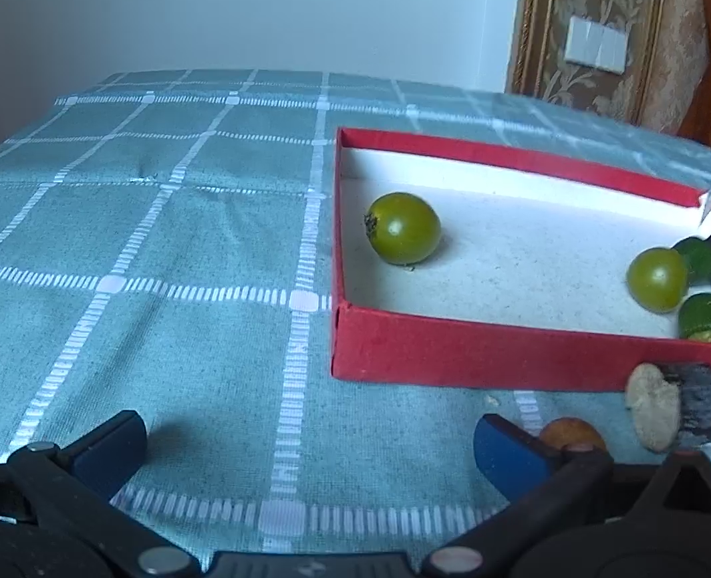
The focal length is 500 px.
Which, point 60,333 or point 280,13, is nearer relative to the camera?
point 60,333

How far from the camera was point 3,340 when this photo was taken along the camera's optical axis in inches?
6.71

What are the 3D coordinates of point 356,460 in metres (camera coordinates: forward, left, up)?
(0.154, -0.001, -0.055)

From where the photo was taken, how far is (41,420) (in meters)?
0.142

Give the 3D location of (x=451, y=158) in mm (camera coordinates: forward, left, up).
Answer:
(318, -64, 86)

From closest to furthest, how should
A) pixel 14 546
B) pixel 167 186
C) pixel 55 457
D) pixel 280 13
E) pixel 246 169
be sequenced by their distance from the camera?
pixel 14 546
pixel 55 457
pixel 167 186
pixel 246 169
pixel 280 13

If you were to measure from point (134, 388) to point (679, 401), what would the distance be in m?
0.197

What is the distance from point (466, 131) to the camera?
1.494ft

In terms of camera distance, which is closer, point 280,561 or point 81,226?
point 280,561

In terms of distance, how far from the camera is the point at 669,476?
7.6 centimetres

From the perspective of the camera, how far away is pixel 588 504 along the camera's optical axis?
82mm

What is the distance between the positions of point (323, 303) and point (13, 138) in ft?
1.207

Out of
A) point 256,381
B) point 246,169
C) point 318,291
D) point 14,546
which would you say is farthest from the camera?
point 246,169

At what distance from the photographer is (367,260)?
0.242 metres

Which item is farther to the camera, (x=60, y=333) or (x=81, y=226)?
(x=81, y=226)

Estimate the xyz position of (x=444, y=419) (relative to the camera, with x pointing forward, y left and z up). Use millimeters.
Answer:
(170, -32, -46)

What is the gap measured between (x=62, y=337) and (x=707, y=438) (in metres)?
0.260

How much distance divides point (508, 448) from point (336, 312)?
0.070 m

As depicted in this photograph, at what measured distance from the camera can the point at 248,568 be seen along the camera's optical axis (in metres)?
0.057

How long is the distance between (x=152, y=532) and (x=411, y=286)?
0.179m

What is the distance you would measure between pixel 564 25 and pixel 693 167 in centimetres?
42.4

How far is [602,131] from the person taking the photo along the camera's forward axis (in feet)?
1.855

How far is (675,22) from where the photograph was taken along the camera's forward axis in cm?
90.3
